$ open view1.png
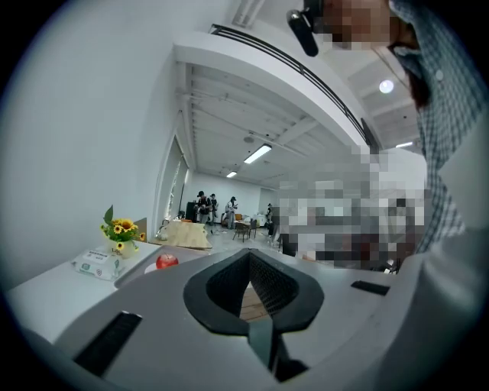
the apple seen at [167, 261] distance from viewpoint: 1.0 ft
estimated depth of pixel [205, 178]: 15.7 ft
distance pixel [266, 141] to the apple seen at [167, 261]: 8.0 ft
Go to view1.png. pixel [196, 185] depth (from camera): 15.5 ft
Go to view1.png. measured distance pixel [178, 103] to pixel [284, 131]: 6.3 ft
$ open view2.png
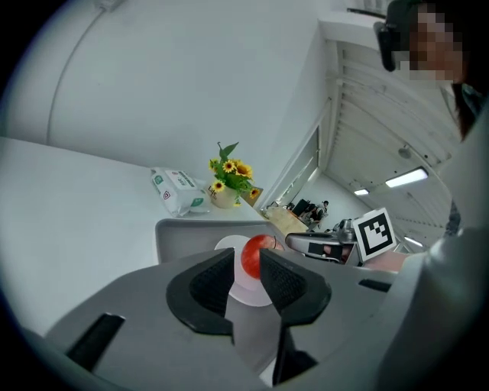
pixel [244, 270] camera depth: 0.6 ft
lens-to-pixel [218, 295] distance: 0.2 ft
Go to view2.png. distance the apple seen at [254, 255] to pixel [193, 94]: 2.0 ft
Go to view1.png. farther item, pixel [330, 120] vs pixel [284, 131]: pixel [284, 131]
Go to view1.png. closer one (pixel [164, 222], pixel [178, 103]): pixel [178, 103]
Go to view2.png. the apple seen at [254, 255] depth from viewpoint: 0.6 ft
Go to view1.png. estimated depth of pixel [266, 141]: 7.3 ft
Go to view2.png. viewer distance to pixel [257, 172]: 3.7 ft
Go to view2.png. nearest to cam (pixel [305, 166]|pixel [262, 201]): pixel [262, 201]
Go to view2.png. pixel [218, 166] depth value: 1.2 ft
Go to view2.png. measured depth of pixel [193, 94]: 1.2 ft
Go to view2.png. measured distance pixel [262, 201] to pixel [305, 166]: 6.8 ft
